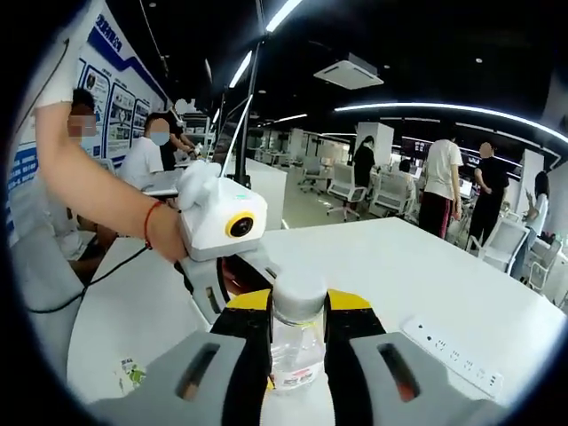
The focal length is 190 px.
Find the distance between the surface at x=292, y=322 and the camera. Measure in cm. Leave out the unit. 10.0
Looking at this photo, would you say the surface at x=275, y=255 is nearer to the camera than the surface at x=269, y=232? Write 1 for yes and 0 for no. 1
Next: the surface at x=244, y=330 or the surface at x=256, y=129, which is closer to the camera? surface at x=244, y=330
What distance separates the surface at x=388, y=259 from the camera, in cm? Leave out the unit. 47.8
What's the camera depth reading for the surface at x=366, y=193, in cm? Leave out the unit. 300.8
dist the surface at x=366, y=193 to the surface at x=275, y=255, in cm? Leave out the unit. 287.0
